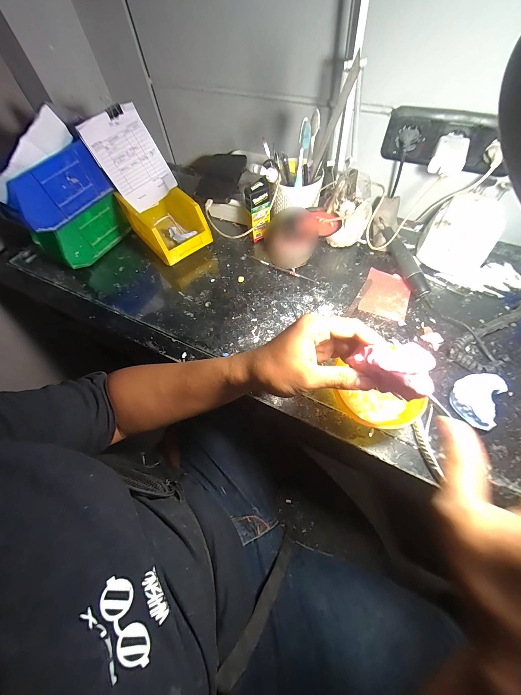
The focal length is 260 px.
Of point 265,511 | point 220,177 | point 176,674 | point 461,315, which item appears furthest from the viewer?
point 220,177

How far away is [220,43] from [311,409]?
51.5 cm

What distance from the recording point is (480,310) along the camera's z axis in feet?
1.408

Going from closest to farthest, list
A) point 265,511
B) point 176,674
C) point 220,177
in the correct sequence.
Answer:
point 176,674
point 265,511
point 220,177

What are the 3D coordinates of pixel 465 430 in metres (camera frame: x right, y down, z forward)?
(0.159, 0.064, 0.203)

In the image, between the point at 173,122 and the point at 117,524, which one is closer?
the point at 117,524

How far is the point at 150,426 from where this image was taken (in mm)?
361

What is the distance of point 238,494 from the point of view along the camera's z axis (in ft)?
1.572

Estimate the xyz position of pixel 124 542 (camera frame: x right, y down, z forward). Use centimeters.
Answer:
(-12.9, 18.4, 24.8)

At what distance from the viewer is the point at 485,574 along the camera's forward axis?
0.502 ft

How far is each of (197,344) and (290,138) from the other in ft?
1.544

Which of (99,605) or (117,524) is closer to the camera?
(99,605)

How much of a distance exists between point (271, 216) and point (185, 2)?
0.926ft

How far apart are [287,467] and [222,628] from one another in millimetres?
309

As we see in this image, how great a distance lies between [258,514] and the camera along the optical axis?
1.541ft

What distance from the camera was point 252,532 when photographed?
0.447 m

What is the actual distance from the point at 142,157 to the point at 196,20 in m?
0.232

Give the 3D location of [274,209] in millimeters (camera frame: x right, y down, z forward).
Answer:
(26, -257, 476)

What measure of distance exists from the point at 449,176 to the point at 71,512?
2.390 ft

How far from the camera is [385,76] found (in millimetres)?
402

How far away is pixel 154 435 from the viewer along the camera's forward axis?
47.3 centimetres

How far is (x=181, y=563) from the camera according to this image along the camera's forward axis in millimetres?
297
